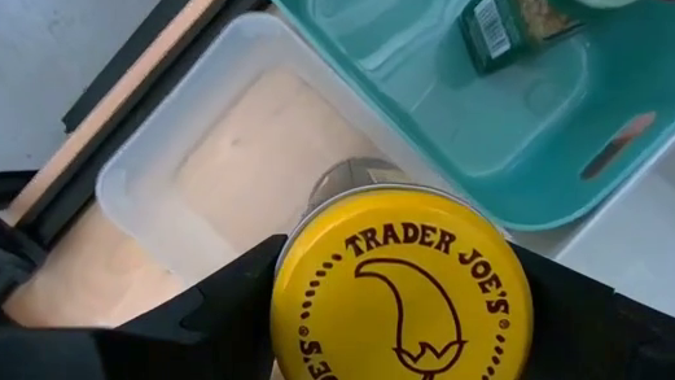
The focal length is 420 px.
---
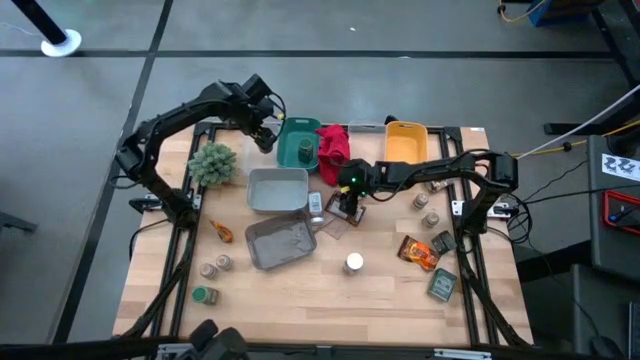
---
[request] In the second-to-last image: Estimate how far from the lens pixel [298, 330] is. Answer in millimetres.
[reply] 75
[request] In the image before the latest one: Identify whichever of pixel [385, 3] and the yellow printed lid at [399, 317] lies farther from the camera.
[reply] pixel [385, 3]
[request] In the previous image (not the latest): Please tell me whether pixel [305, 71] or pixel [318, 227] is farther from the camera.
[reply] pixel [305, 71]
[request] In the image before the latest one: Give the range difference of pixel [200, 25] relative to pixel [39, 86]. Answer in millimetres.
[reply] -836
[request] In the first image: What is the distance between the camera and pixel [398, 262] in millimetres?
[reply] 73
